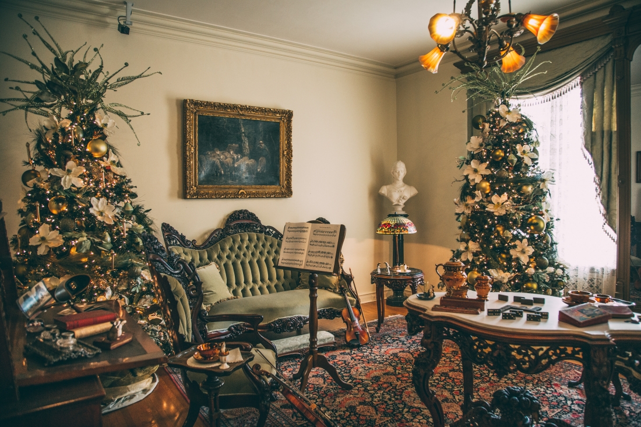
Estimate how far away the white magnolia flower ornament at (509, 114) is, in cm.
386.3
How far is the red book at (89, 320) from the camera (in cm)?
173.7
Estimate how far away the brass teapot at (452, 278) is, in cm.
264.5
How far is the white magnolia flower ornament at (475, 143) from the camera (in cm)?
405.1
